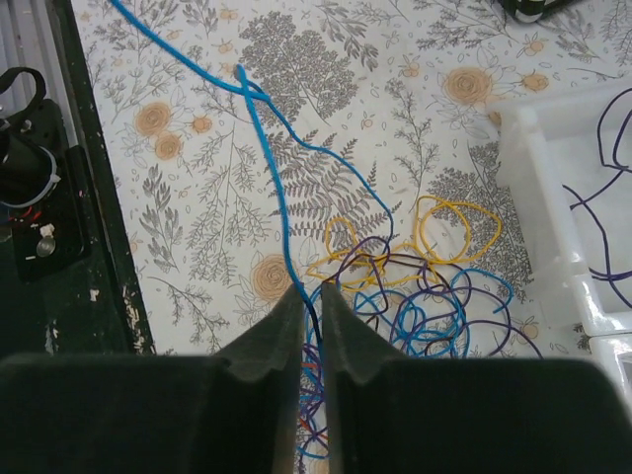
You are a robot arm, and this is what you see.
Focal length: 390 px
> Relative to the gripper, is the black cylinder near column 27, row 165 on the right or the left in this photo?
left
> Which way across the photo must the black cylinder near column 27, row 165 be dragged so that it reaches the white plastic compartment tray near column 531, row 148? Answer right or left.
right
> Is the white plastic compartment tray near column 531, row 148 a place that the black cylinder near column 27, row 165 reaches by moving closer to the camera or farther from the camera?
closer
